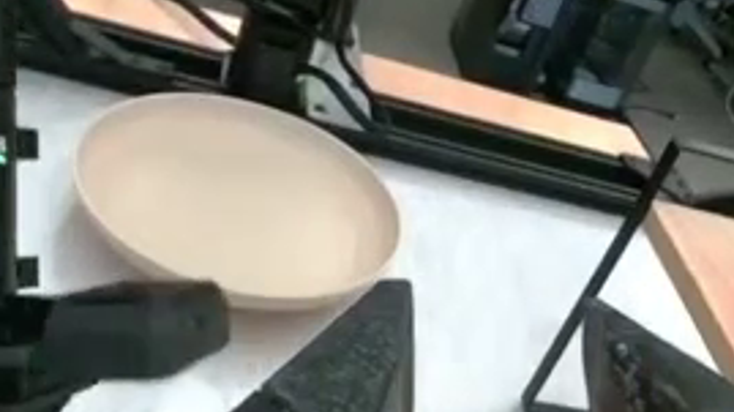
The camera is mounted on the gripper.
measured depth of the surface at (4, 399) ... 22.7 cm
the surface at (637, 255) z distance from camera ... 66.3 cm
line length the surface at (642, 312) to the surface at (4, 399) ... 46.9 cm
the surface at (642, 312) depth estimate ... 60.2 cm
